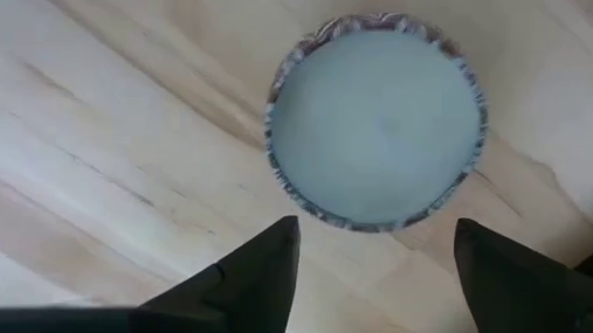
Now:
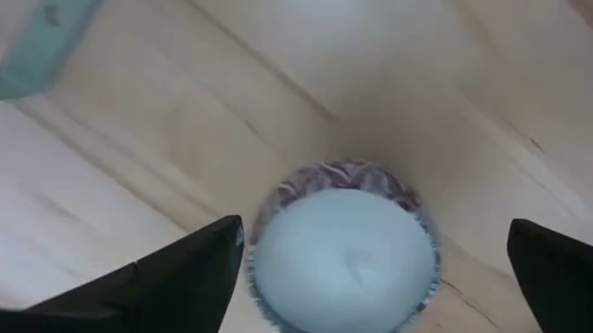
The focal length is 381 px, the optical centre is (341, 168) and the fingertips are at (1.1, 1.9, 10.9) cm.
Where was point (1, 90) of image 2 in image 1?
out of view
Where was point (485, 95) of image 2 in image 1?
out of view
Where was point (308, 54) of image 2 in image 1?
out of view
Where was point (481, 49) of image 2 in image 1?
out of view
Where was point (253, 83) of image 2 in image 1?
out of view
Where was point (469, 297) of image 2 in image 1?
[498, 187]
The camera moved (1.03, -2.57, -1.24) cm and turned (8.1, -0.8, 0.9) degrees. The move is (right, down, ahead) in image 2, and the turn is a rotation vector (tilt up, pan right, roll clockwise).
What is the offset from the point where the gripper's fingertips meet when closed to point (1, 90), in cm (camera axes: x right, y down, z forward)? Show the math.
Same point in image 1: out of view, so can't triangulate
Estimated depth: about 13.6 cm
Right of the camera: about -12.3 cm
Down from the camera: about -2.8 cm
From the fingertips = (right, down, depth) - fingertips = (-12.3, -2.8, 13.6) - (1.1, 1.9, 10.9) = (-13.4, -4.7, 2.7) cm
Is that point where the fingertips would close? no
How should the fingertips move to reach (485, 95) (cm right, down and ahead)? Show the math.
Same point in image 1: out of view, so can't triangulate
Estimated depth: about 13.5 cm
Right of the camera = (x - centre x) * depth / focal length = (485 - 341) * 13.5 / 381 = 5.1 cm
Down from the camera = (y - centre y) * depth / focal length = (95 - 168) * 13.5 / 381 = -2.6 cm
From the fingertips = (right, down, depth) - fingertips = (5.1, -2.6, 13.5) - (1.1, 1.9, 10.9) = (4.0, -4.5, 2.6) cm
Is that point where the fingertips would close? no
